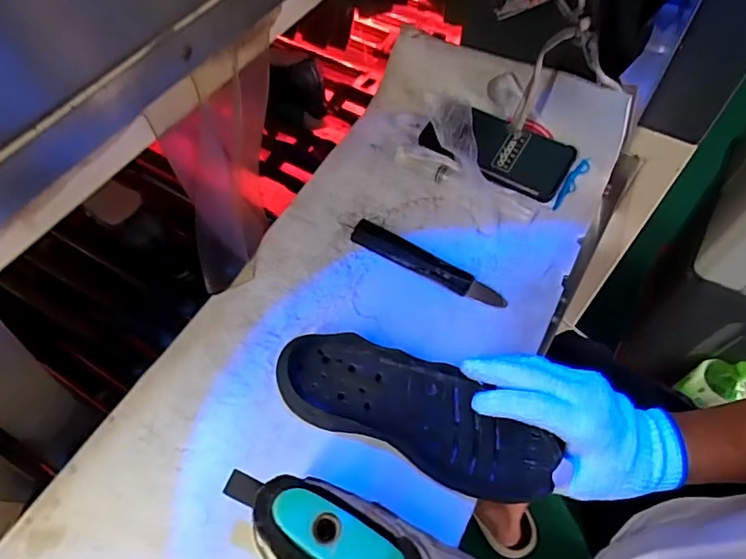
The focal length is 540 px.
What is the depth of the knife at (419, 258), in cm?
53.7
